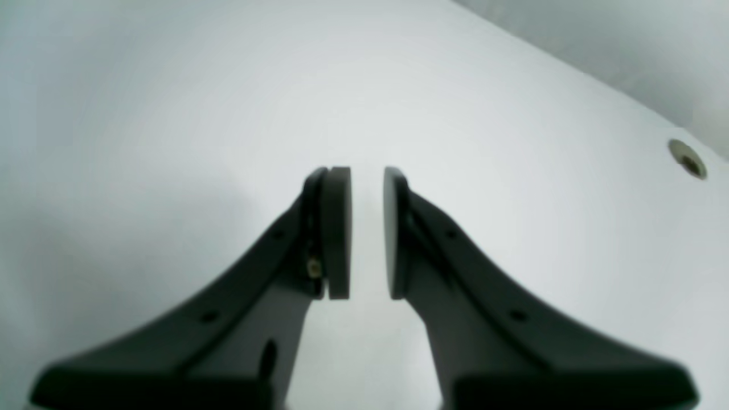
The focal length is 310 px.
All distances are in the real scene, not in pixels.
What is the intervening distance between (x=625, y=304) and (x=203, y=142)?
13.37 inches

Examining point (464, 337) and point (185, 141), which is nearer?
point (464, 337)

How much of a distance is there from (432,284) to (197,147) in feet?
0.613

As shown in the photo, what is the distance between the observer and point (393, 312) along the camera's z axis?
0.191 m

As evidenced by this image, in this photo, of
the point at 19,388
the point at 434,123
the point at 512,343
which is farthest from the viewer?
the point at 434,123

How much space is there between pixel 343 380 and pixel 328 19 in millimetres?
311

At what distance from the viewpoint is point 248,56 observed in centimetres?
25.3

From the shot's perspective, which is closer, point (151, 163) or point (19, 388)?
point (19, 388)

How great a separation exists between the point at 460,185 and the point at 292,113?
14.5 cm

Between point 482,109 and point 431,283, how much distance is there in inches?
10.85

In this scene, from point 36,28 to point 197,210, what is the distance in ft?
0.593

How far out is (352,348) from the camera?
0.573 feet

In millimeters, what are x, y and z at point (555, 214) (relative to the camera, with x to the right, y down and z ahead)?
(165, 8, 270)

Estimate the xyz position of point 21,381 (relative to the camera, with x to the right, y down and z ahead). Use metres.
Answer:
(-0.147, 0.075, 0.130)

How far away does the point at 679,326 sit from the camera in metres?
0.253

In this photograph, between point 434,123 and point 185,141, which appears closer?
point 185,141

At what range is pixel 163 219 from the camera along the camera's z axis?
178mm

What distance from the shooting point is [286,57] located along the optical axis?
0.265m

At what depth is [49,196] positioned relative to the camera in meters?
0.166

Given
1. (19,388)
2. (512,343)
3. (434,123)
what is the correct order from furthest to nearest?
(434,123)
(19,388)
(512,343)

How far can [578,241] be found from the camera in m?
0.263

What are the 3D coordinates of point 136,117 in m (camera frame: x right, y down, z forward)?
(-0.149, -0.058, 0.202)

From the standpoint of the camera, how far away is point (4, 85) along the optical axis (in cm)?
18.7
